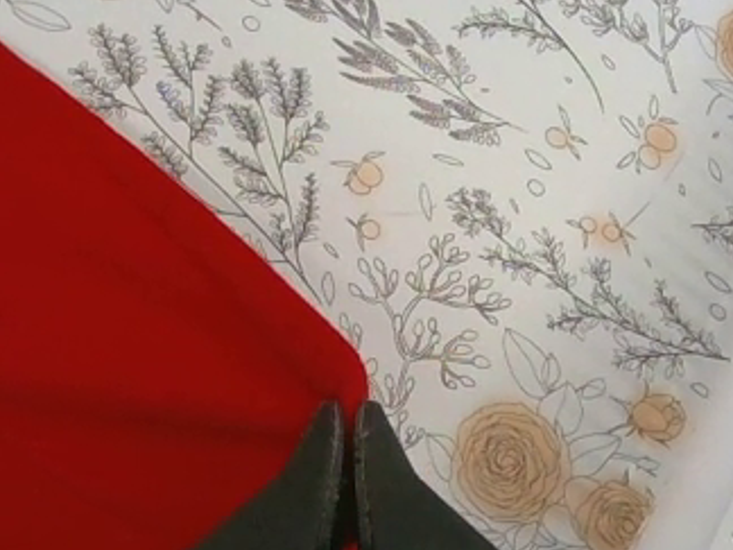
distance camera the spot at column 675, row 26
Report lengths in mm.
356 millimeters

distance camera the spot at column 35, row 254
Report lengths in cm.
25.9 centimeters

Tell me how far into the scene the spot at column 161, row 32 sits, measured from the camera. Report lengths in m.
0.310 meters

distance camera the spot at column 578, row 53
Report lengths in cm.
34.2 centimeters

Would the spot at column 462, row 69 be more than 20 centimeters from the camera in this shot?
Yes

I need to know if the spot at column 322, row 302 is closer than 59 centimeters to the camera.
Yes

